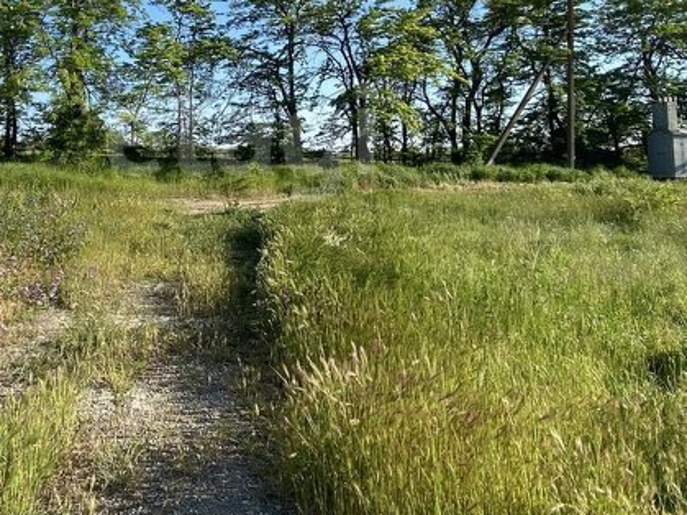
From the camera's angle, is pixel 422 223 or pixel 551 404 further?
pixel 422 223

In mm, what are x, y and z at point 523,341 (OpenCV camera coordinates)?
(952, 439, 3770)

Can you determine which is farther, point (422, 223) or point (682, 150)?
point (682, 150)

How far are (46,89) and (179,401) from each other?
22.9 m

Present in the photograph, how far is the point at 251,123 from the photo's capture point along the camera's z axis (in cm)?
2907

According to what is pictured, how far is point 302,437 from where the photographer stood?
8.80 feet

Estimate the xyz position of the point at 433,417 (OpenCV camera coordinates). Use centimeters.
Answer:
(30, 58, 252)

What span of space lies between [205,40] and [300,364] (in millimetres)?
26734

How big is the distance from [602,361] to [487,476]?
5.51 ft

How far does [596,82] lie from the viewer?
3479 centimetres

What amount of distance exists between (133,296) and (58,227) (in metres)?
3.00

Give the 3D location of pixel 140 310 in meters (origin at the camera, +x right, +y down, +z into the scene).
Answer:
(-1.90, 0.47, 5.55)

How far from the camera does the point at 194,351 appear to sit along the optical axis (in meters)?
4.46

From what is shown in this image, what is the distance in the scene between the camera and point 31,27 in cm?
2160

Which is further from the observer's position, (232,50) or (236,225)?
(232,50)

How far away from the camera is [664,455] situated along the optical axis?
8.42 ft

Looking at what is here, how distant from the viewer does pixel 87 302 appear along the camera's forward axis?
5.51 m

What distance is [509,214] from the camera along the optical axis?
511 inches

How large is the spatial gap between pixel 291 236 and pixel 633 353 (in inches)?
165

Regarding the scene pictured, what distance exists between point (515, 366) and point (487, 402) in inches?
26.0

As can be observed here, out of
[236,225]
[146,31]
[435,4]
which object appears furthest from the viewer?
[435,4]

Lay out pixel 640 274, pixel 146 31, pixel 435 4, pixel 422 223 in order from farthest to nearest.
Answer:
pixel 435 4, pixel 146 31, pixel 422 223, pixel 640 274

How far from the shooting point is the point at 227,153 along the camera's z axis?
27.5 meters
